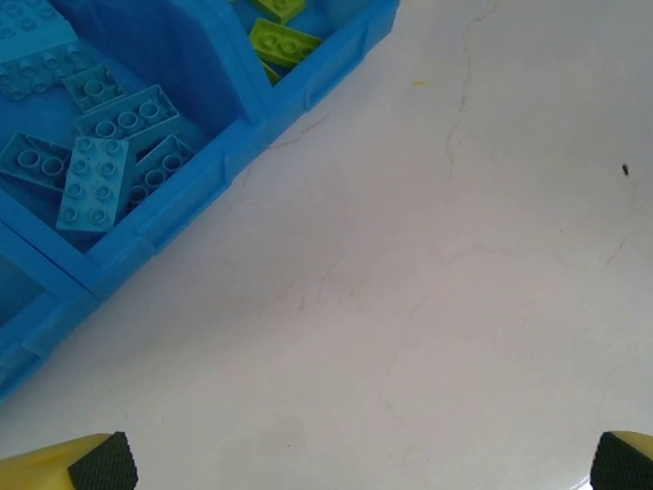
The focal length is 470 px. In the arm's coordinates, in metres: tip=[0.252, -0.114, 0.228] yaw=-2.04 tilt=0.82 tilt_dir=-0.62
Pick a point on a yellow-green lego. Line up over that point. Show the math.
Yellow-green lego: at (282, 46)
Spot straight below the gripper: (309, 457)
Offset right in the image ≈ -0.029 m
Offset up in the image ≈ 0.306 m
Image right, in the arm's axes = (cos(yaw), sin(yaw)) = (cos(-2.04), sin(-2.04)) = (-0.452, -0.892)
Image up, in the arm's axes = (-sin(yaw), cos(yaw)) = (0.892, -0.452)
Move = offset right × image right + offset up × image up = -0.029 × (-0.452, -0.892) + 0.306 × (0.892, -0.452) = (0.286, -0.112) m
Goal = tip + move = (0.252, -0.114) + (0.286, -0.112) = (0.538, -0.226) m
Distance to move = √(0.286² + (-0.112)²) = 0.307 m
Lined up to begin with (within 0.02 m)? 0.307 ≥ 0.02, so no
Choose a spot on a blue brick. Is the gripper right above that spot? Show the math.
Blue brick: at (99, 172)
Spot straight below the gripper: (309, 457)
Offset right in the image ≈ -0.132 m
Offset up in the image ≈ 0.161 m
Image right, in the arm's axes = (cos(yaw), sin(yaw)) = (cos(-2.04), sin(-2.04)) = (-0.452, -0.892)
Image up, in the arm's axes = (-sin(yaw), cos(yaw)) = (0.892, -0.452)
Move = offset right × image right + offset up × image up = -0.132 × (-0.452, -0.892) + 0.161 × (0.892, -0.452) = (0.203, 0.045) m
Goal = tip + move = (0.252, -0.114) + (0.203, 0.045) = (0.455, -0.069) m
Distance to move = √(0.203² + 0.045²) = 0.208 m
Lined up (within 0.02 m)? 0.208 ≥ 0.02, so no
